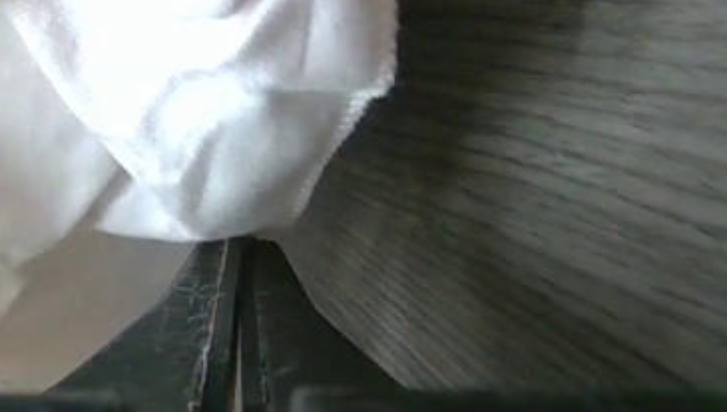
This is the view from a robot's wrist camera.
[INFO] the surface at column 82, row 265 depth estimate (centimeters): 13.1
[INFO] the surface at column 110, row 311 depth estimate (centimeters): 13.5
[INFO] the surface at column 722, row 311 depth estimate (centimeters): 9.4
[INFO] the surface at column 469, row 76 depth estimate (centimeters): 14.3
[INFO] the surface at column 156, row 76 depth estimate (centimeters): 10.0
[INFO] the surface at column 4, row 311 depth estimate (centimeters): 12.9
